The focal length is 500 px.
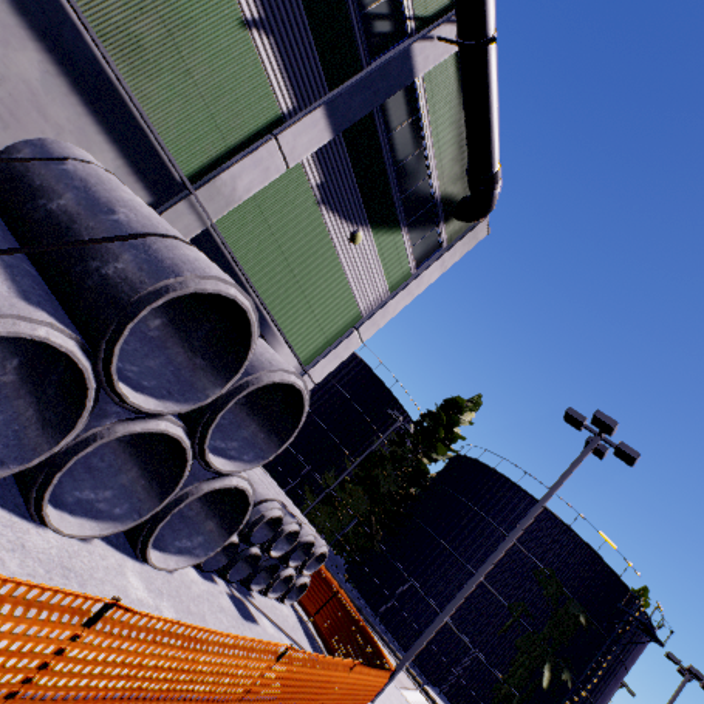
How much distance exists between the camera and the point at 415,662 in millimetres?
28112

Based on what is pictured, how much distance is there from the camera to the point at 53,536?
6517 mm

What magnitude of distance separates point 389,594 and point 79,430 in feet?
96.5

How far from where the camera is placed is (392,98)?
14554 millimetres

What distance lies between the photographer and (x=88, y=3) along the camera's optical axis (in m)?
9.22

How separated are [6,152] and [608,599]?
34.5m

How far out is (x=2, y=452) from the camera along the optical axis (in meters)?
5.92

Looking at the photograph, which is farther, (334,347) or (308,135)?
(334,347)

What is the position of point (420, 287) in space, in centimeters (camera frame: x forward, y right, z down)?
(1999, 283, -264)

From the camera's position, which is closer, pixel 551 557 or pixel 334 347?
pixel 334 347

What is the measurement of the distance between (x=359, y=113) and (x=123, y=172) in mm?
6386

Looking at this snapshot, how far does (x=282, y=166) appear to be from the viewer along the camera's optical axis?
43.0 feet

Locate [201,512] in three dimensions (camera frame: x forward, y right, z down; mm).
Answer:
(9698, -2822, 3070)

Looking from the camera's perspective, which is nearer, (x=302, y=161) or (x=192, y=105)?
(x=192, y=105)

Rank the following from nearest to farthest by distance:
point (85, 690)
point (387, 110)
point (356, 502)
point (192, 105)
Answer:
point (85, 690) < point (192, 105) < point (387, 110) < point (356, 502)

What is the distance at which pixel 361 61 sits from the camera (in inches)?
517

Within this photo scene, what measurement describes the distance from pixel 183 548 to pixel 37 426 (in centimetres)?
400

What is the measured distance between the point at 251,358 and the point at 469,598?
27.3m

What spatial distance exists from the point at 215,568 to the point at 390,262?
39.0ft

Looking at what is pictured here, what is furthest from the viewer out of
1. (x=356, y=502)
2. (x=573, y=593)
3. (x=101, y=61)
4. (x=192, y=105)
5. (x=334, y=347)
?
(x=356, y=502)

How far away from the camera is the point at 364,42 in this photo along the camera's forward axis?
12.9 metres

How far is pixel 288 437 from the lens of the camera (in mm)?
8832

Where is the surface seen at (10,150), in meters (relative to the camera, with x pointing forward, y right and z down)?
(8.71, -5.61, -3.33)
